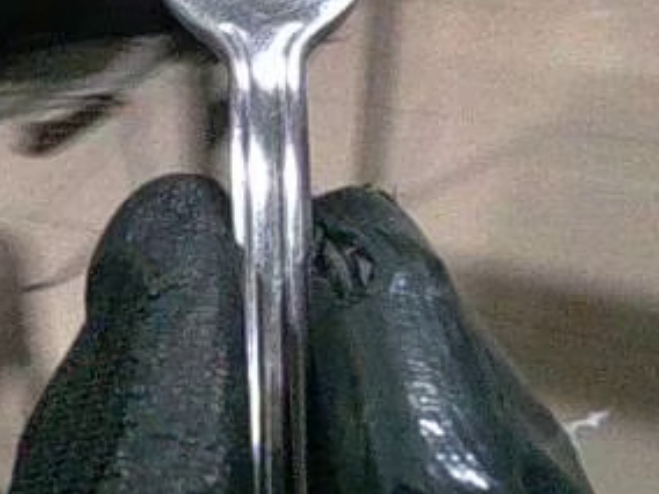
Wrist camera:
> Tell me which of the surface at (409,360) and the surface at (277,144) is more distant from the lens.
The surface at (277,144)
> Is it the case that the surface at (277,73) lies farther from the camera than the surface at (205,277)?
Yes
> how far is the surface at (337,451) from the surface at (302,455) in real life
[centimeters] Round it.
1 cm
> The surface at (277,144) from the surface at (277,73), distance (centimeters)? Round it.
1 cm
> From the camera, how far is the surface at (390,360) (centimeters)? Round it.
7 cm
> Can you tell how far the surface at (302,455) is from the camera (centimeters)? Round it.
8 cm
